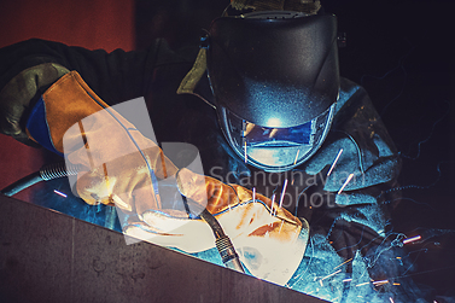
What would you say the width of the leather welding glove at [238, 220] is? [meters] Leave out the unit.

0.131

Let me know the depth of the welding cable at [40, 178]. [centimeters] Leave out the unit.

56.2

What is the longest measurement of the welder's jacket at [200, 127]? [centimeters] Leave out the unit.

82.9

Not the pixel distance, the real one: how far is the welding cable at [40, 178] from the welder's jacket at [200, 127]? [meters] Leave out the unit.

0.300

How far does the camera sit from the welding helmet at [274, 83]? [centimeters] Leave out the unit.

52.4

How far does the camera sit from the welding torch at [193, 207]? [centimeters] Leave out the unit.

55.2

